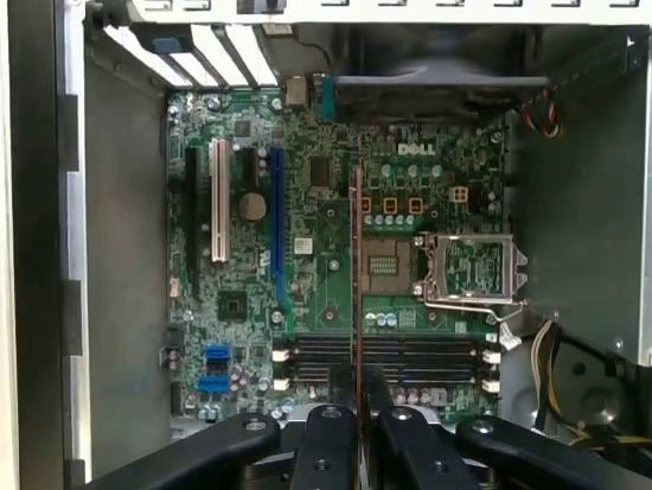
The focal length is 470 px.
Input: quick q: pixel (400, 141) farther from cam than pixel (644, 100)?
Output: Yep.
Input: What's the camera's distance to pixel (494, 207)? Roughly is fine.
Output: ~13 inches.
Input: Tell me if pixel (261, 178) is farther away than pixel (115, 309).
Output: Yep.
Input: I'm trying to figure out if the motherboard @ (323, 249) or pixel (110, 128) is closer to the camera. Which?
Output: Pixel (110, 128).
